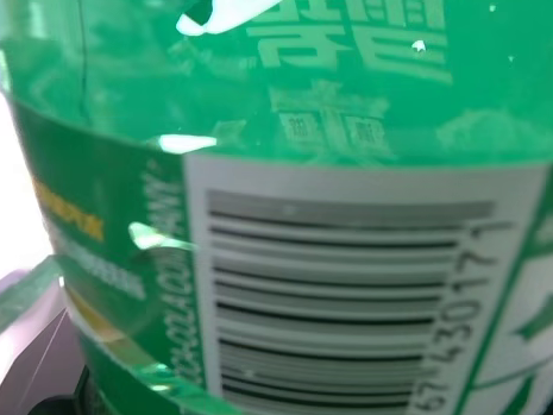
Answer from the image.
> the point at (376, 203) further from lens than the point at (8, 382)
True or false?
false
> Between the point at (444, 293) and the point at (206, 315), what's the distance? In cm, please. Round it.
Close to 2 centimetres.
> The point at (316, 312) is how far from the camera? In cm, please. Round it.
It's 4 centimetres away.
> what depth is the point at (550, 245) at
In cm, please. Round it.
That's 4 centimetres.
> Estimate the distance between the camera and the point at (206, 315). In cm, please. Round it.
That's 5 centimetres.
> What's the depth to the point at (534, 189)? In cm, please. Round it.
Maybe 4 centimetres.
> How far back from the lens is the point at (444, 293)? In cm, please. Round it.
I'd estimate 4 centimetres.
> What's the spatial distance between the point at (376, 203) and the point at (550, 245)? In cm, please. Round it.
About 2 centimetres apart.
